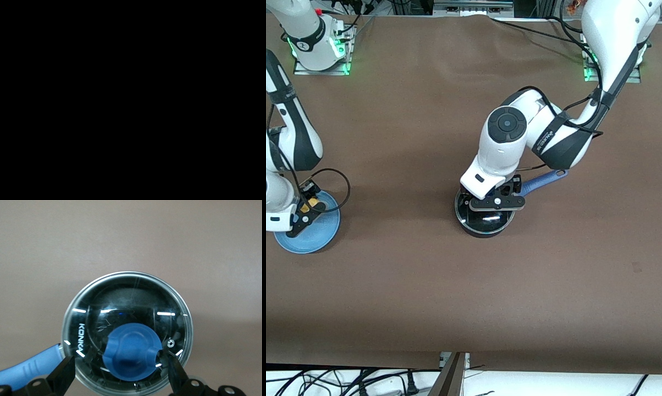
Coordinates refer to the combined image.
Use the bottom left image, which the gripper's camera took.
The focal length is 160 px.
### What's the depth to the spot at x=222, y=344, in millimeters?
305

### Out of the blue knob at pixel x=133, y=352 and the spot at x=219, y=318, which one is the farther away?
spot at x=219, y=318

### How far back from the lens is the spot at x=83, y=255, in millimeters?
268

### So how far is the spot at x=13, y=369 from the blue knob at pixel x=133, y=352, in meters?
0.142

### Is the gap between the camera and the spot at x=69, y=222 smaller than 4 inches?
no

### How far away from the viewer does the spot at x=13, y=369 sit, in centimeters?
18.2

